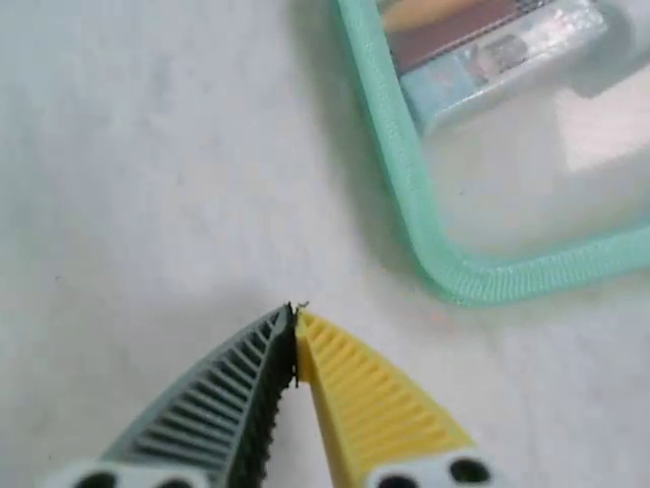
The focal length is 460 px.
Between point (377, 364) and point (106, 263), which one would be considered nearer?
point (377, 364)

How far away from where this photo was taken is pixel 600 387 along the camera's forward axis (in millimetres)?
156

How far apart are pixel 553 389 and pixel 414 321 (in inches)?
2.01

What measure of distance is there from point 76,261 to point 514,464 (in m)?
0.174

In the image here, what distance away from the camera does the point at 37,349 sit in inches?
6.80

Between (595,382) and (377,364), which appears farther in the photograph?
(595,382)

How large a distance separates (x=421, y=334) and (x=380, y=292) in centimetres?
2.1

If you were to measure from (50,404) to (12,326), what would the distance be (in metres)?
0.033

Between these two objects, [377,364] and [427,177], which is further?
[427,177]

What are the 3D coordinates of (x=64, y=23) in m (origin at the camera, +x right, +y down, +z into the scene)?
(-0.108, -0.092, 0.191)

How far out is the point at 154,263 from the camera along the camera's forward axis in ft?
0.571

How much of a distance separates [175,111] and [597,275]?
165mm

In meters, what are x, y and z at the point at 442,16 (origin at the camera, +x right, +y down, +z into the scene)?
(0.043, -0.084, 0.169)

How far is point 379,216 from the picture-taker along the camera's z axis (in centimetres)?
17.0

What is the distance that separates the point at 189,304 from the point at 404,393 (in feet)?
0.320

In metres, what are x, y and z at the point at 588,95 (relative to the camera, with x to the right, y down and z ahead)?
(0.096, -0.055, 0.168)

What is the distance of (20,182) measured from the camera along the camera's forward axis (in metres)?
0.183

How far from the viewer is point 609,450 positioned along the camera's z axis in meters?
0.150

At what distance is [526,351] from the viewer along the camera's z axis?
15.7 centimetres

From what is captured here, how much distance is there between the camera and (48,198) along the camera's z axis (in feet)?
0.594

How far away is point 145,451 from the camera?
0.084 metres
